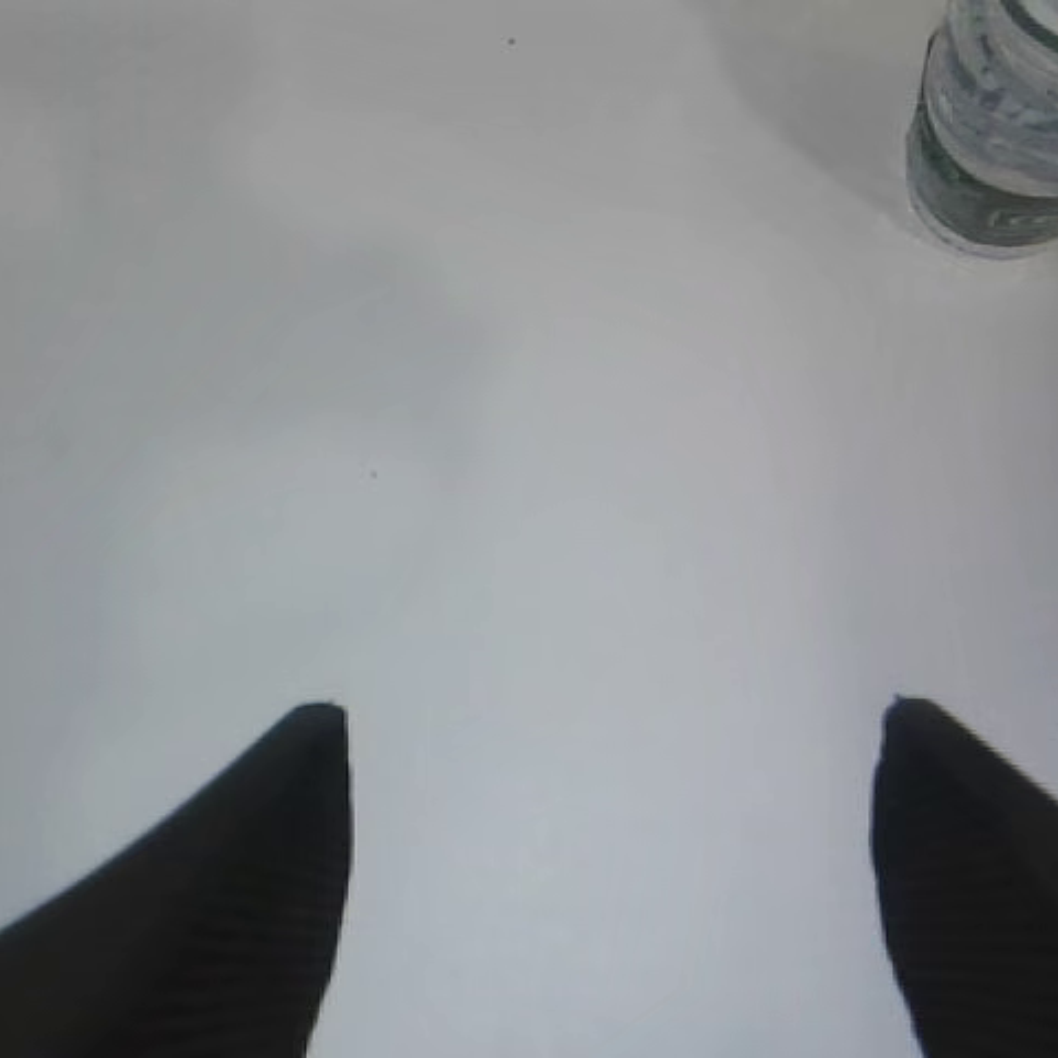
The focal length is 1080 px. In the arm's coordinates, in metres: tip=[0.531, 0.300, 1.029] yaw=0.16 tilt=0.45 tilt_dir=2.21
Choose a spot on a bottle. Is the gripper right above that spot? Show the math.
Bottle: pixel (1043, 124)
Where the gripper would land: (760, 611)
Error right in the image ≈ 0.068 m
Error up in the image ≈ 0.116 m
Image right, in the arm's axes = (cos(yaw), sin(yaw)) = (cos(0.16), sin(0.16)) = (0.987, 0.159)
Image up, in the arm's axes = (-sin(yaw), cos(yaw)) = (-0.159, 0.987)
Move = error right · image right + error up · image up = 0.068 · (0.987, 0.159) + 0.116 · (-0.159, 0.987) = (0.049, 0.125) m
Target = tip + move = (0.531, 0.300) + (0.049, 0.125) = (0.580, 0.425) m
Distance to move = √(0.049² + 0.125²) = 0.134 m
Lined up (within 0.02 m)? 0.134 ≥ 0.02, so no
